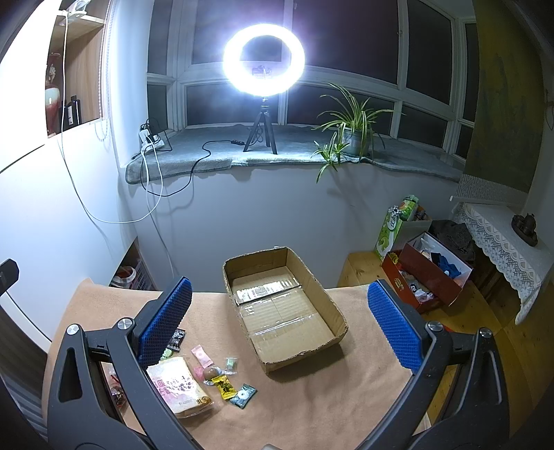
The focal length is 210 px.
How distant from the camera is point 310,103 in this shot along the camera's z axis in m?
1.306

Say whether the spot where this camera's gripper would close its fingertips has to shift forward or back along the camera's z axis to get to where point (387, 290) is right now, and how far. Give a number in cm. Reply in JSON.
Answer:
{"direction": "back", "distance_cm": 3.6}

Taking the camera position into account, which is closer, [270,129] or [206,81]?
[270,129]

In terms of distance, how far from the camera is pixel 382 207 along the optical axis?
0.843 meters

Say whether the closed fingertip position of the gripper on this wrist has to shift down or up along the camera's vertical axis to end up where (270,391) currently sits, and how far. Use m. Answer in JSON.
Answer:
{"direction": "down", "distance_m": 0.255}

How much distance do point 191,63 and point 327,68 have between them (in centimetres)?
90.0

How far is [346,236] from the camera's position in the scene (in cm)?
90.4

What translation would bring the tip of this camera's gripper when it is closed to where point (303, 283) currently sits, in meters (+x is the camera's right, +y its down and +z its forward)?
(0.055, 0.110, 0.339)

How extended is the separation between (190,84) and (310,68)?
2.634 ft

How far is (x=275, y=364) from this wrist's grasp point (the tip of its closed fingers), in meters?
0.240

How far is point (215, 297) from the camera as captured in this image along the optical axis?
0.441 m

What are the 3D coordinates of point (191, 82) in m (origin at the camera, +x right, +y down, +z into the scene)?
(-0.562, -0.890, 1.101)

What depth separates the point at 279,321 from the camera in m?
0.395

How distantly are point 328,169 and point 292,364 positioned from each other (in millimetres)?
621

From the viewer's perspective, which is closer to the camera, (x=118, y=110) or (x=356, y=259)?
(x=118, y=110)

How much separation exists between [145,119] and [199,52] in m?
0.662

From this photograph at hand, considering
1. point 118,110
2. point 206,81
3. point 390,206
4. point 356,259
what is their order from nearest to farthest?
point 118,110 → point 390,206 → point 356,259 → point 206,81

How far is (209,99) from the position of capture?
3.981 feet

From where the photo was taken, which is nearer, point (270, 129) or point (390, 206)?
point (270, 129)

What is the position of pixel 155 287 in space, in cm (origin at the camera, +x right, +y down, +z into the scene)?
(-66.0, 37.0, 97.0)

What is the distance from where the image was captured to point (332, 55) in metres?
1.108

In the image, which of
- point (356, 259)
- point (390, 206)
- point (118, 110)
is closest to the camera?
point (118, 110)

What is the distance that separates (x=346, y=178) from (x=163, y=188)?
2.220 ft

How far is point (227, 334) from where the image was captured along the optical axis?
1.202 ft

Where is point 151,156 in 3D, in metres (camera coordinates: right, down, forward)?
(-0.487, -0.238, 0.691)

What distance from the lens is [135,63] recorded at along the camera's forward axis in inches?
22.17

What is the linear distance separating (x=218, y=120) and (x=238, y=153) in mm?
770
